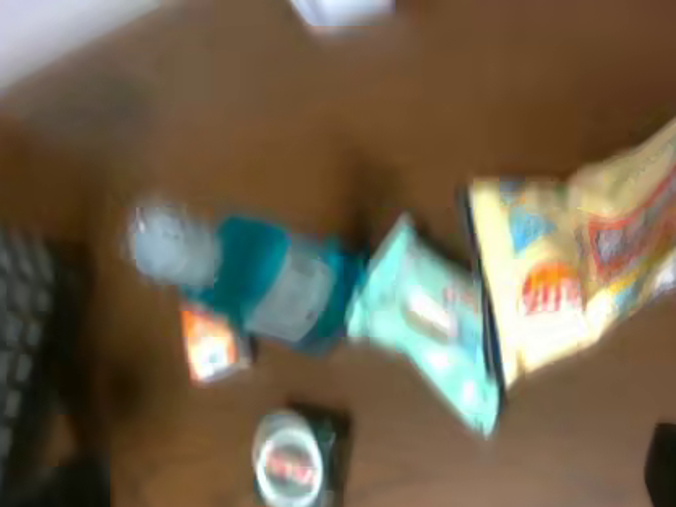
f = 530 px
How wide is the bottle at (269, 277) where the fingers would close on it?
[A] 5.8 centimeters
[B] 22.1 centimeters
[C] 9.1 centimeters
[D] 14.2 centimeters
[A]
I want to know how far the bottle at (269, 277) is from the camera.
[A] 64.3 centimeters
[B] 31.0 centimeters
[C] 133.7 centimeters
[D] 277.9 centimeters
[B]
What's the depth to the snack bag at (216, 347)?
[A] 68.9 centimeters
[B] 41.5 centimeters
[B]
